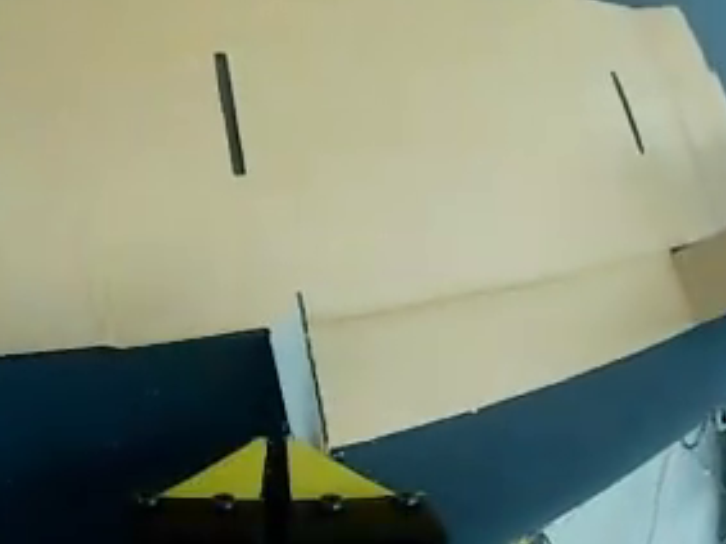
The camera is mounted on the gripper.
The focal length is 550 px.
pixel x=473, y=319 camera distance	7.1 in
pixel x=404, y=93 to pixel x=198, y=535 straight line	6.4 in
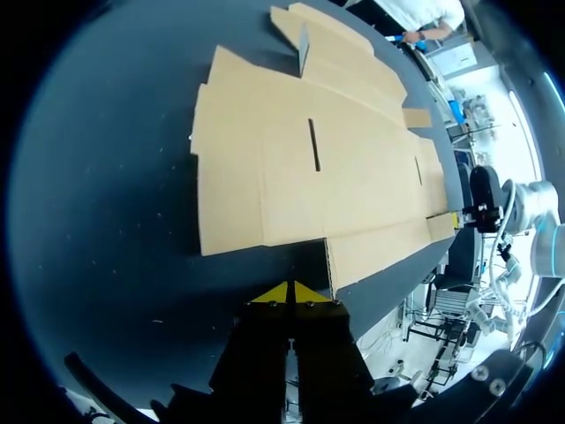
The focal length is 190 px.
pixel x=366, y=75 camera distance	7.3 in
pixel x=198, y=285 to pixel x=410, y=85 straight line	21.9 in
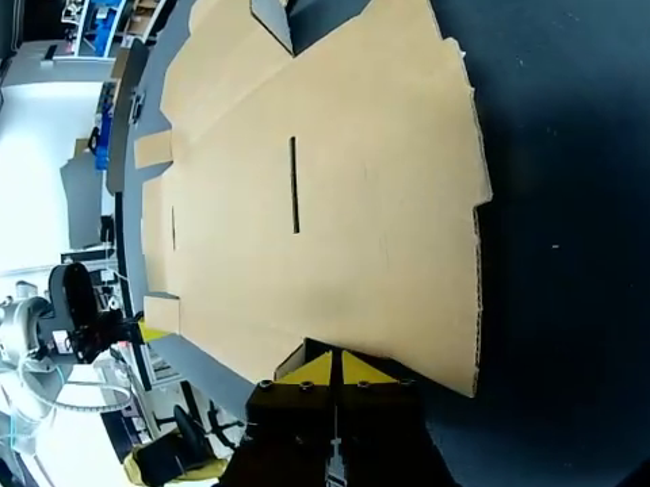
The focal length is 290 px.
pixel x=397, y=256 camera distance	3.7 in
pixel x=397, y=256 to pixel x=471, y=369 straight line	1.8 in
